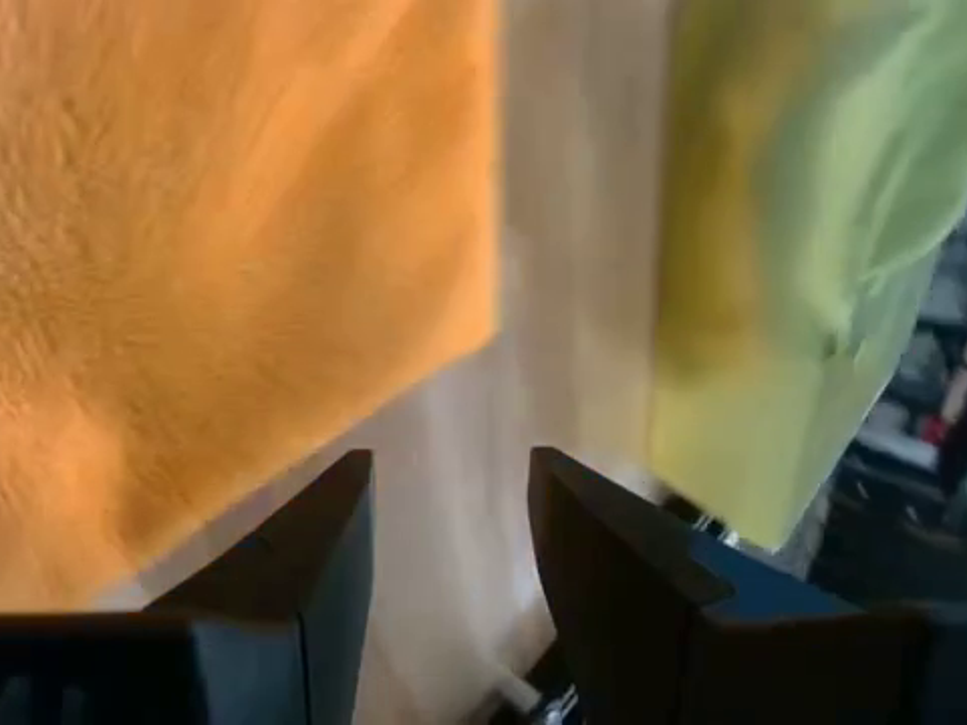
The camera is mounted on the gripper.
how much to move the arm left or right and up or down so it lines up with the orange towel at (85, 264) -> left 60 millimetres, up 34 millimetres
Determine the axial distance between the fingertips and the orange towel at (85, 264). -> approx. 9 millimetres
